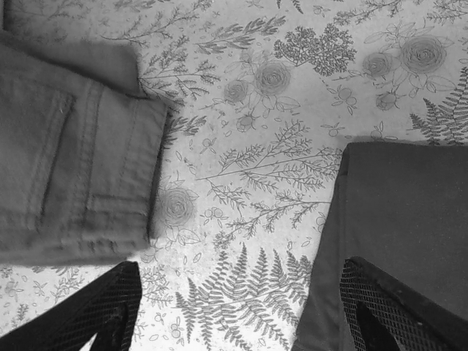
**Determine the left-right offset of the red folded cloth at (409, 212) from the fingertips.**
right 0.141 m

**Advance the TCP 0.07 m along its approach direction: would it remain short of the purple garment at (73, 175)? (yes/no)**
yes

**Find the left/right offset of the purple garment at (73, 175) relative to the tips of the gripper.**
left 0.154 m

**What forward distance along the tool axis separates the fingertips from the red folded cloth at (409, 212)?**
0.124 m

